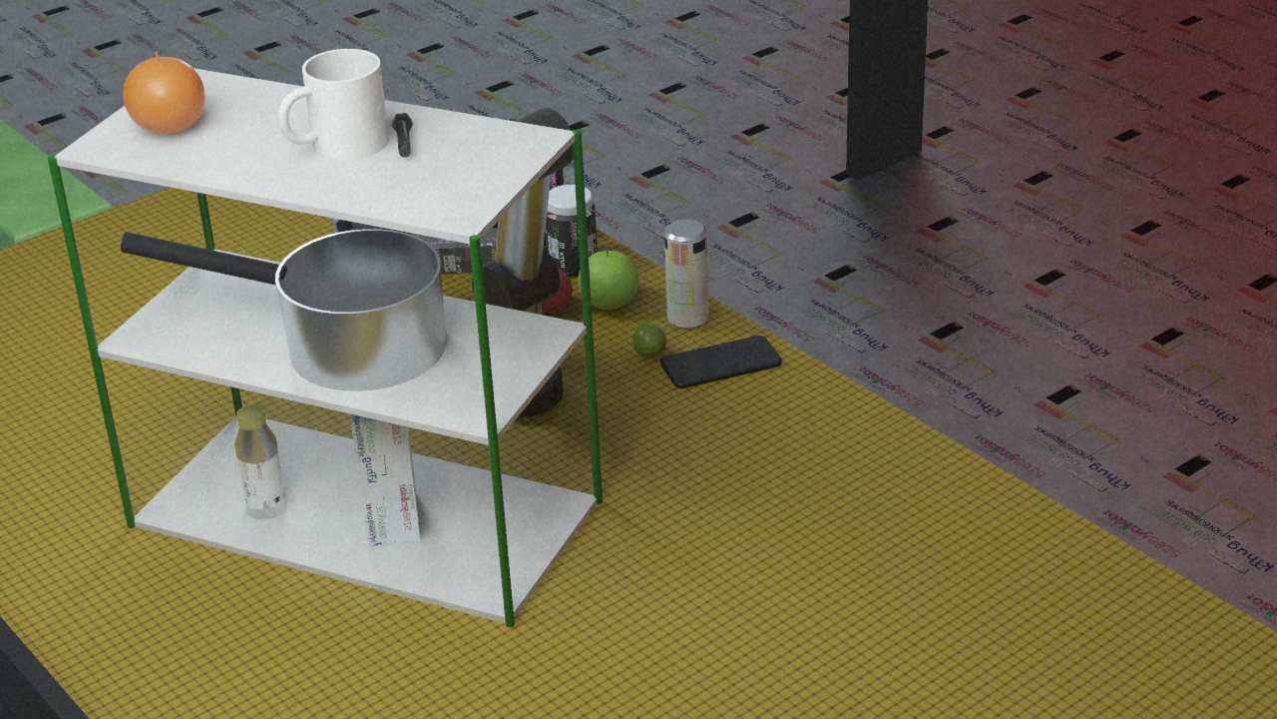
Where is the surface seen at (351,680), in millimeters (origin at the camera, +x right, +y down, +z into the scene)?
(-291, 326, 2103)

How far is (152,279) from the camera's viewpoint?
279.0 cm

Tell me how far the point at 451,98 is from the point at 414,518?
8.961 feet

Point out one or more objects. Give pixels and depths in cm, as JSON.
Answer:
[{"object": "can", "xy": [686, 274], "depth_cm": 258.7}, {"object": "pot", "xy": [342, 286], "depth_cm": 223.1}]

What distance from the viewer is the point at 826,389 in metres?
2.509

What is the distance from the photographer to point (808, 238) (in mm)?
4260

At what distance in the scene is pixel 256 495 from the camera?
2.303 m

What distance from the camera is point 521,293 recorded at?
94.23 inches

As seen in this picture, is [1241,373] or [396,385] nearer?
[396,385]

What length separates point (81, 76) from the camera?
16.556 feet

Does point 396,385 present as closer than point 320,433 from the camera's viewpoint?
Yes

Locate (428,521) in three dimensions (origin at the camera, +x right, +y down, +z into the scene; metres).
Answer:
(-0.234, 0.180, 2.307)

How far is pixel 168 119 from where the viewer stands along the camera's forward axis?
6.805ft

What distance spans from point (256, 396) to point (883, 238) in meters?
1.985

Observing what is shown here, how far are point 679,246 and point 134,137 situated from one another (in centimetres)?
73.1

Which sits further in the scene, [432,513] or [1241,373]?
[1241,373]

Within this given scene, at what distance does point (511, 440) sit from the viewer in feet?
8.020

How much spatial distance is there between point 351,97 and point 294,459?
559mm
